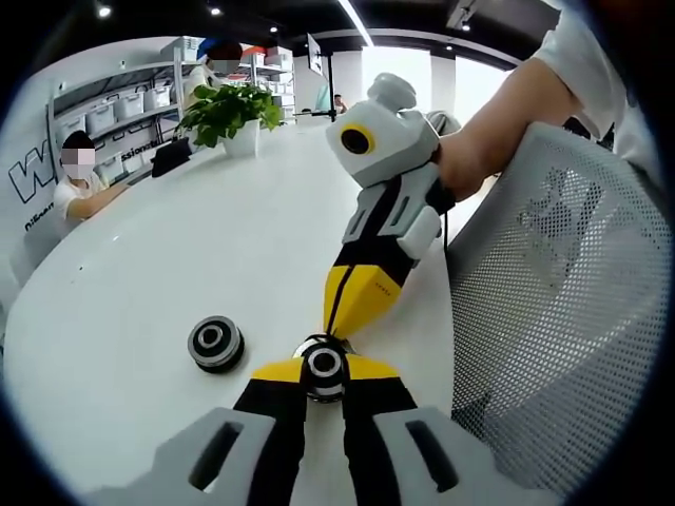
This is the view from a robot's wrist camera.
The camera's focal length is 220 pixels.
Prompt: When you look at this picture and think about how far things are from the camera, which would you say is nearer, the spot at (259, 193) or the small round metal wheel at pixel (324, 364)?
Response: Going with the small round metal wheel at pixel (324, 364).

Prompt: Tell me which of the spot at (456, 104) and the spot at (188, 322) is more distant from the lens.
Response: That would be the spot at (456, 104).

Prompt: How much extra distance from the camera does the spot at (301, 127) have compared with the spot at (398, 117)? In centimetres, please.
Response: Looks like 124.3 cm.

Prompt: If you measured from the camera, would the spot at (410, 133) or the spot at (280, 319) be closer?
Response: That would be the spot at (410, 133).

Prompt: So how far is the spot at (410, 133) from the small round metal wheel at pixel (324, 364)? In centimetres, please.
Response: They're about 16.1 cm apart.

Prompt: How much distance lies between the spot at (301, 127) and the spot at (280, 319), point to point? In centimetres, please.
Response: About 155.9 cm.

